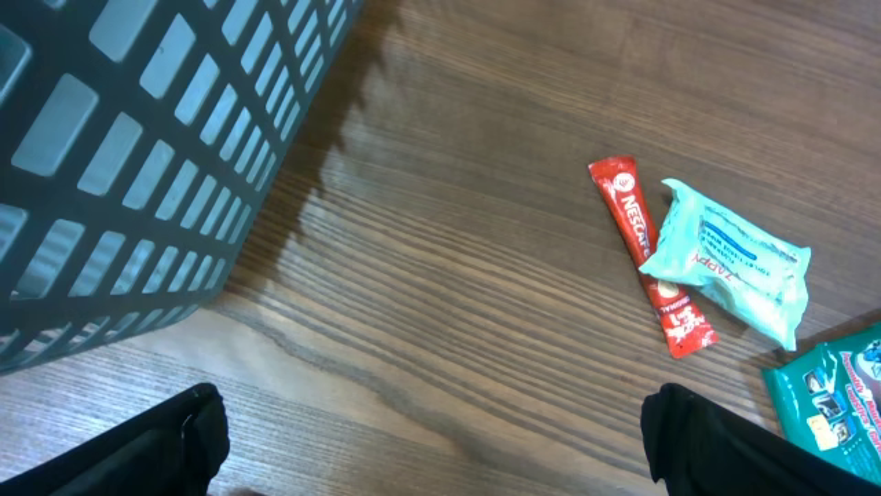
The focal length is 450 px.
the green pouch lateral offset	right by 269 millimetres
